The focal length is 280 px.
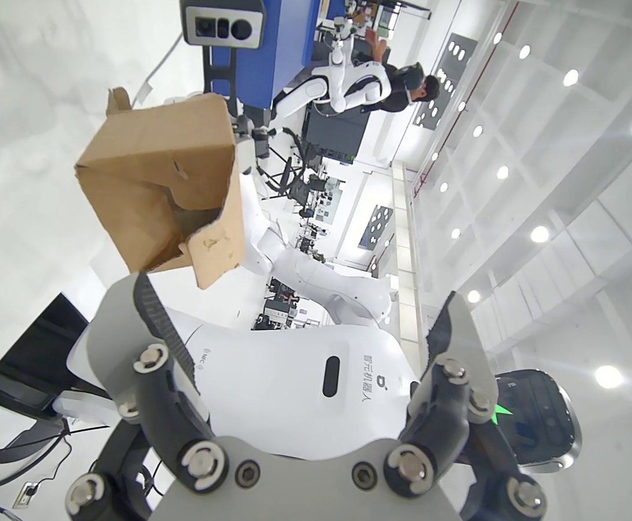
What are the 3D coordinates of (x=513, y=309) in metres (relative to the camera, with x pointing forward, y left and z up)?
(4.570, -3.294, -0.808)

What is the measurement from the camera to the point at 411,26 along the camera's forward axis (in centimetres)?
568.0

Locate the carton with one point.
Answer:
[158,186]

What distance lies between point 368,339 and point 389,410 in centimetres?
12.4

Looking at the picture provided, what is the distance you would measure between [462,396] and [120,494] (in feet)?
0.305

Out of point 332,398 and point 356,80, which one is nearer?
point 332,398

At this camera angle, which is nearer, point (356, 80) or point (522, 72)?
point (356, 80)

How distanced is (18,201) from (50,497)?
187.0 centimetres

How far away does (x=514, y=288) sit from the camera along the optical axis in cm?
463.7

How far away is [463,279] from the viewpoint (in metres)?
5.591

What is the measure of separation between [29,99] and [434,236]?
7.249 meters

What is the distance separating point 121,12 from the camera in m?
0.355

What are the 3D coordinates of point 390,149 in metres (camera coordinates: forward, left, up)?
(7.754, -2.027, 3.007)

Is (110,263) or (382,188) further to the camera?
(382,188)

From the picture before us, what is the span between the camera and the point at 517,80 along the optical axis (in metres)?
5.192

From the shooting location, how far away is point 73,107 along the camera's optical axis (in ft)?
1.050

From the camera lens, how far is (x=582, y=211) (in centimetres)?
386.1

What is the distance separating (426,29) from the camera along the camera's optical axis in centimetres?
572.1
